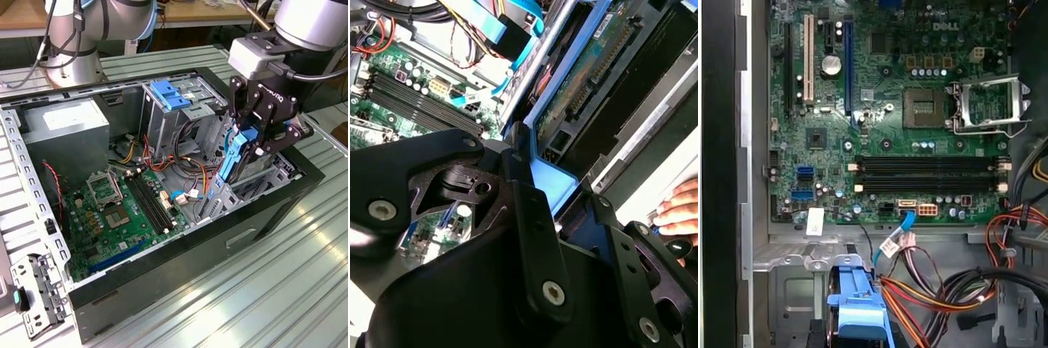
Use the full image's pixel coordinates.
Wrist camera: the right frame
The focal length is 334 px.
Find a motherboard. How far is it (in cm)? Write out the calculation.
Location: (906, 109)
Endpoints: (770, 112), (1007, 112)
Span in the image = 1007 - 770 = 237 px
Real span: about 23.9 cm
Distance = focal length * real span / span in the image = 334 * 23.9 / 237 = 33.7 cm
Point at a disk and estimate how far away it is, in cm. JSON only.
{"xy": [858, 332], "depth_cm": 12.2}
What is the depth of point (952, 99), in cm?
33.8
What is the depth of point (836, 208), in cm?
34.0
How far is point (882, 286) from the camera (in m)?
0.302
